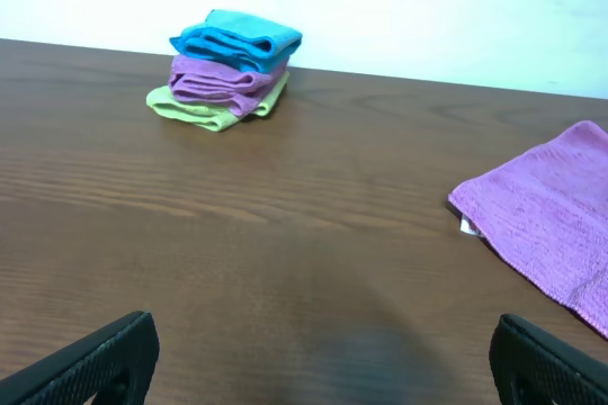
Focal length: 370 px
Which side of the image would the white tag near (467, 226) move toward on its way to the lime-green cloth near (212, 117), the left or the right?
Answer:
Left.
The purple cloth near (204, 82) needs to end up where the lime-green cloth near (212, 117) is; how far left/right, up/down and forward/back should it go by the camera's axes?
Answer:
Right: 1 cm / down: 4 cm / forward: 1 cm.
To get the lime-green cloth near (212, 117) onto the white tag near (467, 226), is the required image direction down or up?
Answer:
Down.
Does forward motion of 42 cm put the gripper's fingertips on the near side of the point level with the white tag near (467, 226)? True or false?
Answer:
False.
